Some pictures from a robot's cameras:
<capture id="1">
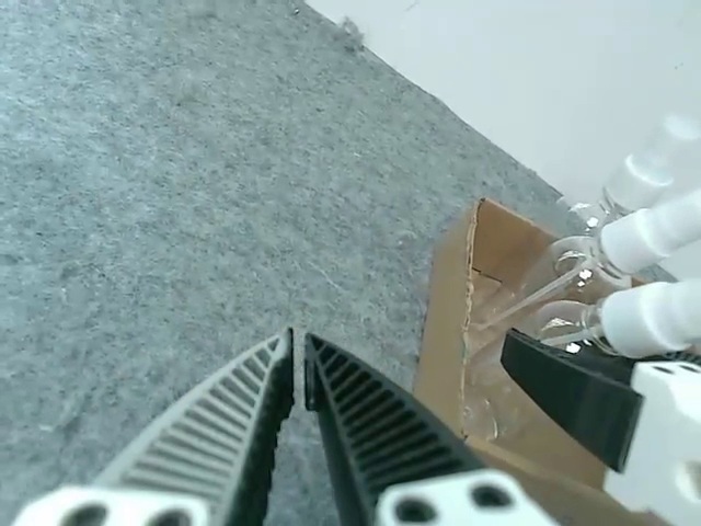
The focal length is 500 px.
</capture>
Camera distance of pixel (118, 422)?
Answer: approximately 176 millimeters
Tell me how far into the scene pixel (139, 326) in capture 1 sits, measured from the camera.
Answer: approximately 197 millimeters
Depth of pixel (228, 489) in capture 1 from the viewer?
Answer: approximately 83 millimeters
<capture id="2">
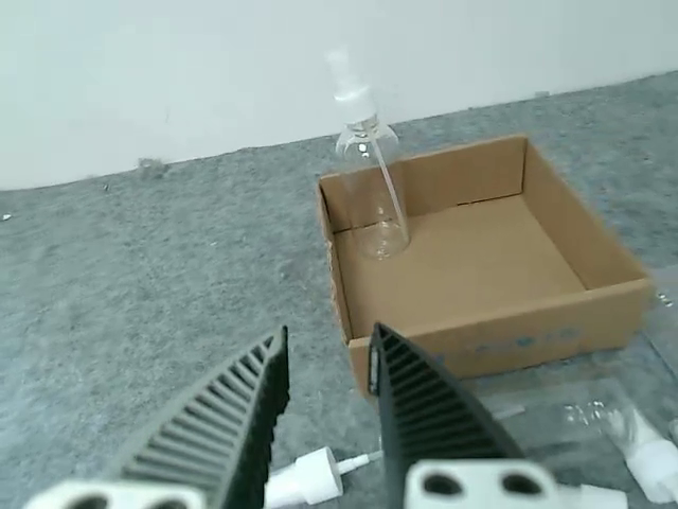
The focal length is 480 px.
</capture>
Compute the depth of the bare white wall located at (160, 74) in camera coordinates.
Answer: approximately 566 millimeters
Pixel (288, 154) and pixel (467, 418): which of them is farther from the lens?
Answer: pixel (288, 154)
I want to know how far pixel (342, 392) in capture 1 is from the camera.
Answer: approximately 112 millimeters
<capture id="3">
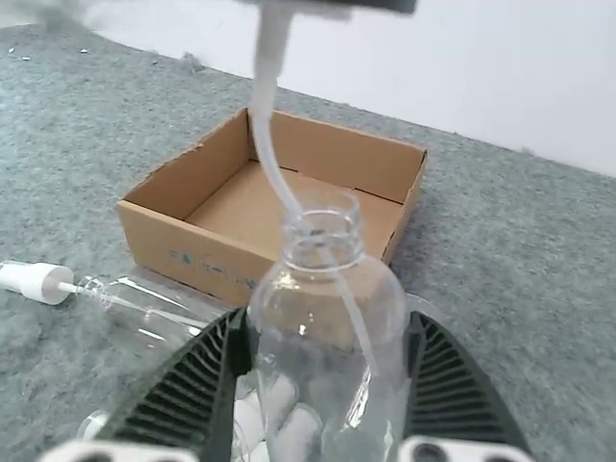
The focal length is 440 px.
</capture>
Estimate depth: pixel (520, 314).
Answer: approximately 256 millimeters
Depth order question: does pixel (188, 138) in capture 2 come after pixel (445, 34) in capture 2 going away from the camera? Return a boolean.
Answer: true
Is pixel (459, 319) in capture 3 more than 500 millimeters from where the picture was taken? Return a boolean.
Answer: false
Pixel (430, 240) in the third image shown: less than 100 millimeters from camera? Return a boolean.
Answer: false
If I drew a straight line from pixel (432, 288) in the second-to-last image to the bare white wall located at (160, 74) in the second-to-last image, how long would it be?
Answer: approximately 406 millimeters
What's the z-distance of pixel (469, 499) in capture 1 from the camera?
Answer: approximately 75 millimeters
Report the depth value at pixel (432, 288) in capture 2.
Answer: approximately 400 millimeters
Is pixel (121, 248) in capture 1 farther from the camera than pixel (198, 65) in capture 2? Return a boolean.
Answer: false
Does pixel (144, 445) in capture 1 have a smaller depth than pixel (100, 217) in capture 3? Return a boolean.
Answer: true
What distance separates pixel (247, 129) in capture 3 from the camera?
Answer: approximately 372 millimeters
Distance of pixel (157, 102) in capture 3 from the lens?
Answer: approximately 472 millimeters
